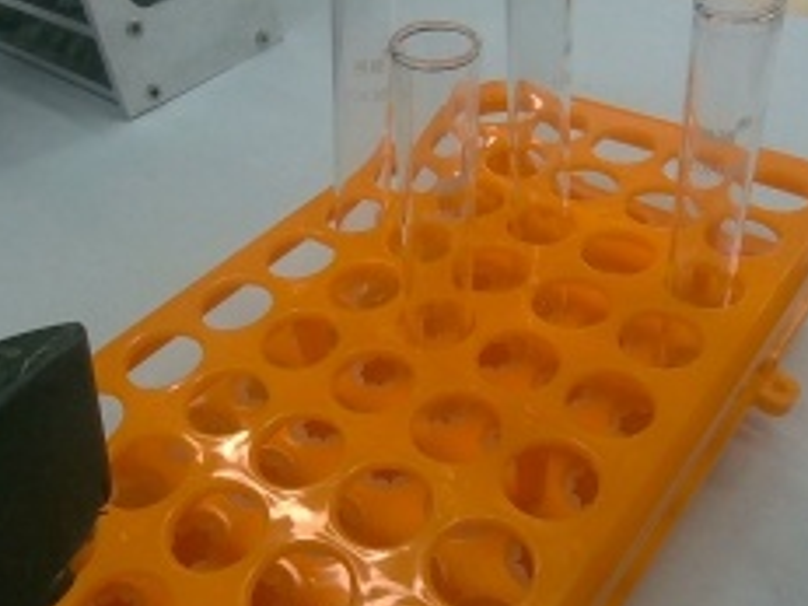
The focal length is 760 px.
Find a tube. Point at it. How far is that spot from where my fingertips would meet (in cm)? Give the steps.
Where the fingertips would meet: pixel (482, 397), depth ≈ 11.2 cm
Tube: pixel (739, 5), depth ≈ 13.1 cm
Forward = object depth − fingertip depth = 13.1 − 11.2 = 1.9 cm
Right of the fingertips ≈ 4.6 cm
Down from the fingertips ≈ -6.7 cm
Distance = √(forward² + right² + down²) = √(1.9² + 4.6² + (-6.7)²) = 8.3 cm
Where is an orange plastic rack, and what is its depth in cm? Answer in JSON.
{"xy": [393, 509], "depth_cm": 14.7}
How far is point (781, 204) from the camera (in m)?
0.223
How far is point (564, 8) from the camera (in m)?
0.166
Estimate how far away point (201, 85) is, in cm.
38.0
